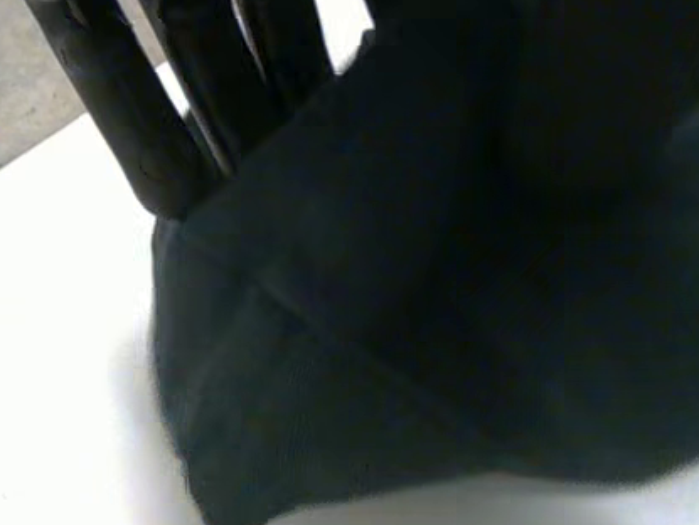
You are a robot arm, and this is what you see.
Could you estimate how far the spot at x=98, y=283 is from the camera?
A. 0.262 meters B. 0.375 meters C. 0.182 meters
B
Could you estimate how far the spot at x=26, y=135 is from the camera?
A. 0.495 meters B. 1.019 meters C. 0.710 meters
A
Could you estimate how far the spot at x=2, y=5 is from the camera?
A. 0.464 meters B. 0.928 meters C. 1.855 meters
A
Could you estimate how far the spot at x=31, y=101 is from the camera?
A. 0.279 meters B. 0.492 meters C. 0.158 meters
B
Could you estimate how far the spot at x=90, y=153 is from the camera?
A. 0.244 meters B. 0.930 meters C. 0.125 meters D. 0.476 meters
D
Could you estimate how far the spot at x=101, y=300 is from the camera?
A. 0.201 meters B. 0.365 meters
B
